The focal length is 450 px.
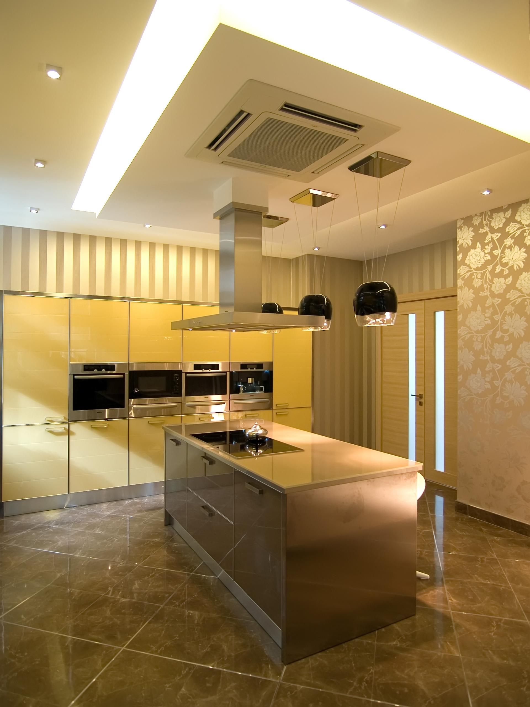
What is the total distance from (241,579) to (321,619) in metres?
0.56

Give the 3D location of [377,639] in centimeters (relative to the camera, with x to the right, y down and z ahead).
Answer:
(58, 148, 233)

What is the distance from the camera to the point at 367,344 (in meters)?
6.34

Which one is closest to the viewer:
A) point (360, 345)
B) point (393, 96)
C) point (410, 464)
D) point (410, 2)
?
point (410, 2)

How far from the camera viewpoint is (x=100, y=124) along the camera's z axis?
8.46ft

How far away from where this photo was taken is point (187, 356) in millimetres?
4941

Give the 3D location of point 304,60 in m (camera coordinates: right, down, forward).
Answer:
(0.15, -1.14, 1.75)

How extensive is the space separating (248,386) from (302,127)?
338 cm

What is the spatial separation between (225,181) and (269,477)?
75.4 inches

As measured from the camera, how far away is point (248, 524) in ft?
8.18

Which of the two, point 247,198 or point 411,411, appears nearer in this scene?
point 247,198

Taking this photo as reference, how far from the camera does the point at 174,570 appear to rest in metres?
3.12

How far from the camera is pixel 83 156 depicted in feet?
9.77

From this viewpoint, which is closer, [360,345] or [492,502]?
[492,502]

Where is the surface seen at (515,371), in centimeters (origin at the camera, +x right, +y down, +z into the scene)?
(209, 15, 377)

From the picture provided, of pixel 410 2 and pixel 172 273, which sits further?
pixel 172 273

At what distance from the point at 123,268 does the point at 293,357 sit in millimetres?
2224

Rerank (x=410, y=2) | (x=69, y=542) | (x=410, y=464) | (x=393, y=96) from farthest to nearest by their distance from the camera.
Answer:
(x=69, y=542) → (x=410, y=464) → (x=393, y=96) → (x=410, y=2)

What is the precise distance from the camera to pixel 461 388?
167 inches

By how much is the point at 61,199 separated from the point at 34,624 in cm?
309

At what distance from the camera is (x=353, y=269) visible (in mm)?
6383

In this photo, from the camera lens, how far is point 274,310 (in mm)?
3420

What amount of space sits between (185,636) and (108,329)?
3.02 m
